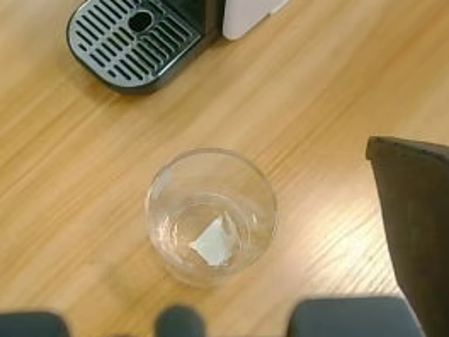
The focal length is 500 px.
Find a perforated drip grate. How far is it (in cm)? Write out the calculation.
Position in the image: (126, 34)
Edge pixels: (95, 74), (160, 0)
Span in pixels = sqrt((160 - 95)^2 + (74 - 0)^2) = 98 px
Physical span ≈ 7.5 cm
Depth = focal length * physical span / span in pixels = 500 * 7.5 / 98 = 38.3 cm
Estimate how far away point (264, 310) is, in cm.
33.7
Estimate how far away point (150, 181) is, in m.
0.362
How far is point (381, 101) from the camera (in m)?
0.375
